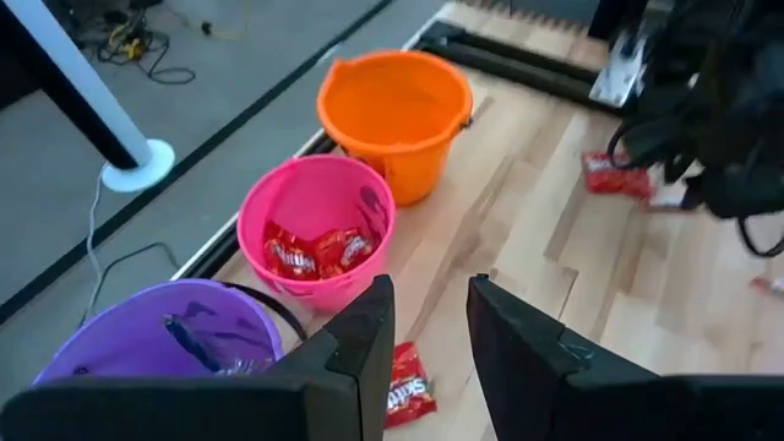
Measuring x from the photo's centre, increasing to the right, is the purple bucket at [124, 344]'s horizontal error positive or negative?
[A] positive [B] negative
B
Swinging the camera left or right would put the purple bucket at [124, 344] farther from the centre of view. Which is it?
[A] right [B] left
A
